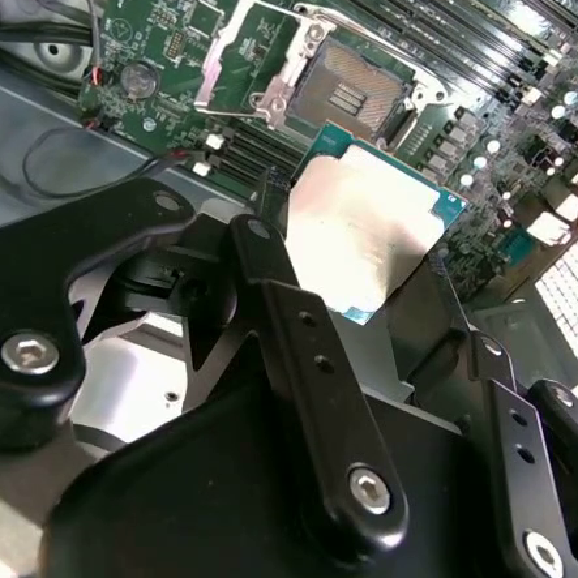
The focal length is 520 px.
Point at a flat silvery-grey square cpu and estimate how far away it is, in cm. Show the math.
Location: (362, 242)
Opposite edges: (291, 189), (416, 266)
Span in pixels = √((416 − 291)² + (266 − 189)²) = 147 px
Actual span ≈ 4.4 cm
Distance = focal length × actual span / span in pixels = 520 × 4.4 / 147 = 15.6 cm
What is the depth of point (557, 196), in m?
0.32
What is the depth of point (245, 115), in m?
0.31
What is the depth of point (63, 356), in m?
0.07
